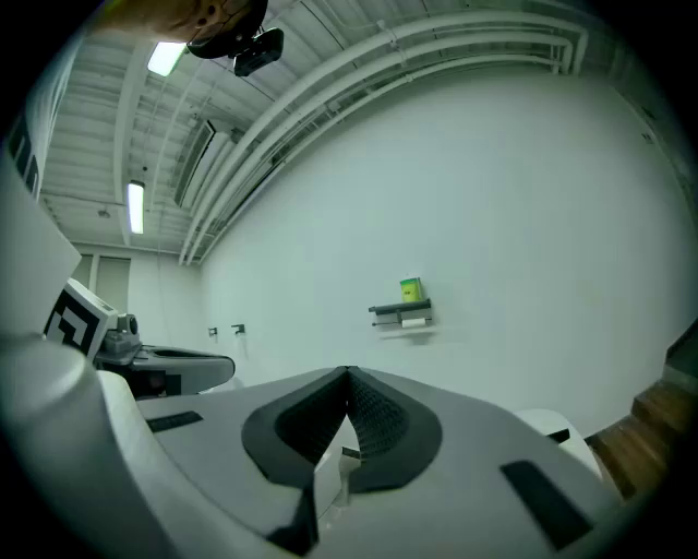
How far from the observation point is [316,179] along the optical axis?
3.882ft

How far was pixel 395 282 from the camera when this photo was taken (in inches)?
33.17

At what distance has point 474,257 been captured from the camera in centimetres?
64.9

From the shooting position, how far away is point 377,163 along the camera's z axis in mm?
922

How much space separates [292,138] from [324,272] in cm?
144.4

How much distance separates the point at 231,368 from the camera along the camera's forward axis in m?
0.15

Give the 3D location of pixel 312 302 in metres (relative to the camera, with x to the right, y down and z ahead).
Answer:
(-0.253, 0.153, 1.128)

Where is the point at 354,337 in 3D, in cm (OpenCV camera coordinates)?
(3.6, 33.6, 94.6)

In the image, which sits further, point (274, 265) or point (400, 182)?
point (274, 265)

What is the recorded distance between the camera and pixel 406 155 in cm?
82.8

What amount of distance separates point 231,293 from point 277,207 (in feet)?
4.19

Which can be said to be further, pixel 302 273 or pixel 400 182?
pixel 302 273

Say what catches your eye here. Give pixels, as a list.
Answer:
- shelf [392,310]

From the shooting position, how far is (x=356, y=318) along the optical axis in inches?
37.43

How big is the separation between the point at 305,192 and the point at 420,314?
4.019 feet

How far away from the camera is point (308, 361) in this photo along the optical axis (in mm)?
1133

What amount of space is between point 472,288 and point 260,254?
5.652ft

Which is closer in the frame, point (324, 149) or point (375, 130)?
point (375, 130)
